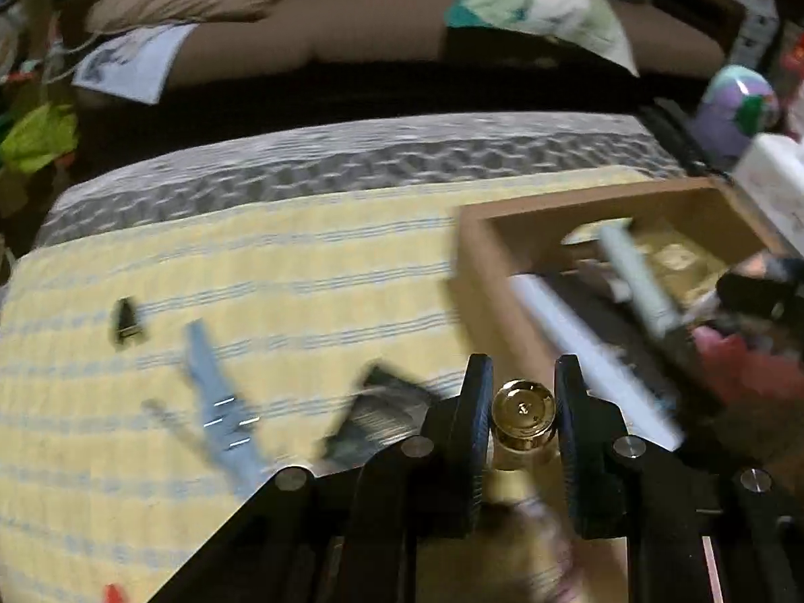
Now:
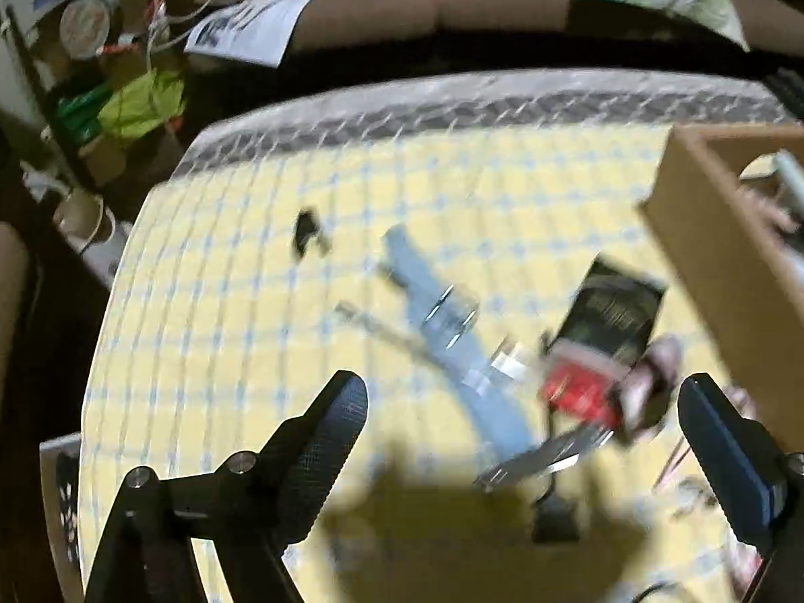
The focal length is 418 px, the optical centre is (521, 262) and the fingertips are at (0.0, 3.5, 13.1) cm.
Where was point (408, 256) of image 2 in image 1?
[202, 353]
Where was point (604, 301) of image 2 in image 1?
[371, 410]
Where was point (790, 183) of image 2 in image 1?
[614, 257]
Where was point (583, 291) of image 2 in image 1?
[359, 397]
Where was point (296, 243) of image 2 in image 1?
[116, 329]
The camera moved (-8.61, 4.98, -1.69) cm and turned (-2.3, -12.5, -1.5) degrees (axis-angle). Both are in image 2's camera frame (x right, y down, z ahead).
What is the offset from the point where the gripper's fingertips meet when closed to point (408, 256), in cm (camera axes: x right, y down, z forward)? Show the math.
Match in image 1: (202, 353)
Lens distortion: too large to triangulate
Depth ≈ 27.2 cm
Right of the camera ≈ -7.6 cm
Down from the camera ≈ -0.4 cm
From the fingertips = (right, down, depth) - fingertips = (-7.6, -0.4, 27.2) - (0.0, 3.5, 13.1) = (-7.6, -3.9, 14.1) cm
Is that point where the fingertips would close? no
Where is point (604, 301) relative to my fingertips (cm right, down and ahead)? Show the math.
Match in image 1: (371, 410)
Lens distortion: too large to triangulate
Depth ≈ 24.3 cm
Right of the camera = (x - centre x) · depth / focal length = (604 - 521) · 24.3 / 418 = 4.8 cm
Down from the camera = (y - centre y) · depth / focal length = (301 - 262) · 24.3 / 418 = 2.3 cm
From the fingertips = (right, down, depth) - fingertips = (4.8, 2.3, 24.3) - (0.0, 3.5, 13.1) = (4.8, -1.2, 11.2) cm
Is that point where the fingertips would close? no
